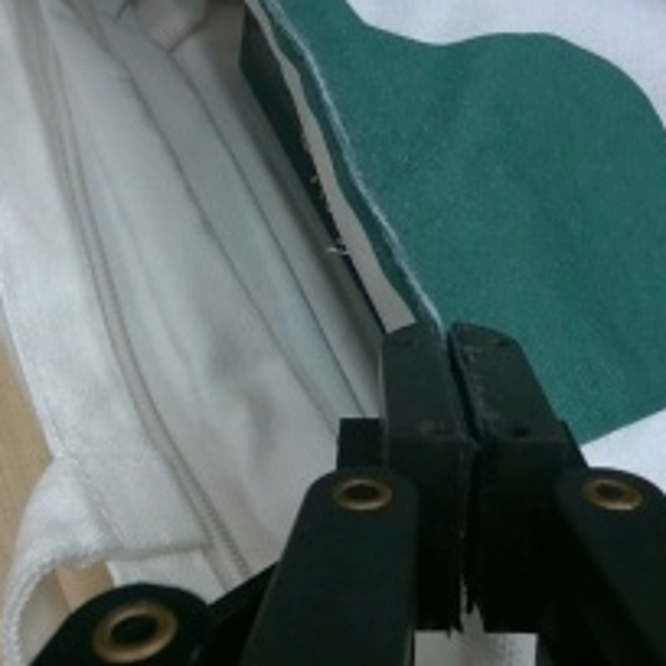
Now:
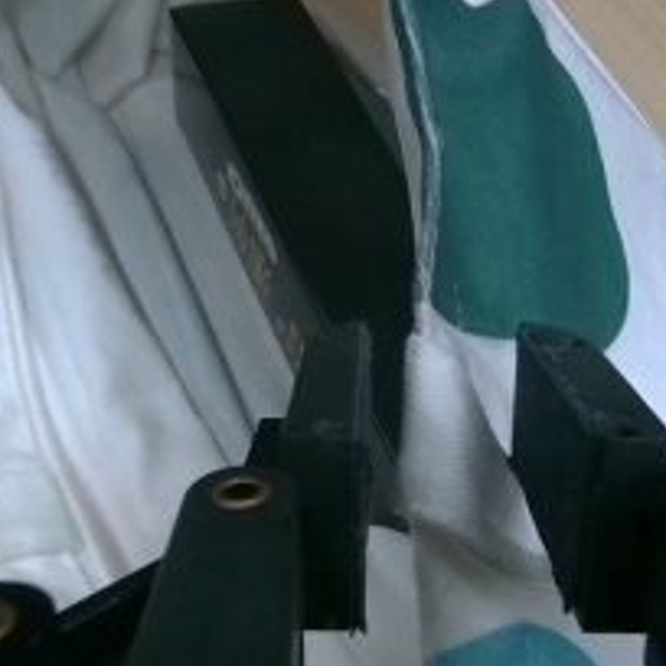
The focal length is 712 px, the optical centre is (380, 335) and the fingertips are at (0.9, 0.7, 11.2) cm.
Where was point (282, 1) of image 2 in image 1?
out of view
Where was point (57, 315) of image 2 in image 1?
[146, 274]
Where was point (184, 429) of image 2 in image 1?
[293, 407]
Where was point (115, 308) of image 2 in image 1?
[215, 268]
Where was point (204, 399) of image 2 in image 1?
[308, 373]
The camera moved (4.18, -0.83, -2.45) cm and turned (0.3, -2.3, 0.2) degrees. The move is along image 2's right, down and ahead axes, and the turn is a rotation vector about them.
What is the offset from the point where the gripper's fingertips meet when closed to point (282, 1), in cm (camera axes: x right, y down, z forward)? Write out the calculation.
Match in image 1: out of view, so can't triangulate
Depth: about 25.6 cm
Right of the camera = (x - centre x) * depth / focal length = (282 - 380) * 25.6 / 712 = -3.5 cm
Down from the camera = (y - centre y) * depth / focal length = (1 - 335) * 25.6 / 712 = -12.0 cm
From the fingertips = (right, down, depth) - fingertips = (-3.5, -12.0, 25.6) - (0.9, 0.7, 11.2) = (-4.4, -12.7, 14.4) cm
Between the fingers? no
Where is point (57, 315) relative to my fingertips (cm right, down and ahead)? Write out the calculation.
Match in image 1: (146, 274)
Lens distortion: small
With the camera's turn undone = (146, 274) rotated by (-0.3, 2.3, -0.2) degrees = (177, 279)
Parallax in x = 177 - 57 = 120 px
Pixels from centre = 177 - 380 = -203 px
Depth = (focal length * move right - pixels from centre * move ahead) / parallax = (712 * 4.18 - (-203) * (-2.45)) / 120 = (2976.16 - 497.35) / 120 = 2478.81 / 120 = 20.7 cm
Right of the camera = (x - centre x) * depth / focal length = (57 - 380) * 20.7 / 712 = -9.4 cm
Down from the camera = (y - centre y) * depth / focal length = (315 - 335) * 20.7 / 712 = -0.6 cm
From the fingertips = (right, down, depth) - fingertips = (-9.4, -0.6, 20.7) - (0.9, 0.7, 11.2) = (-10.3, -1.3, 9.5) cm
Between the fingers? no
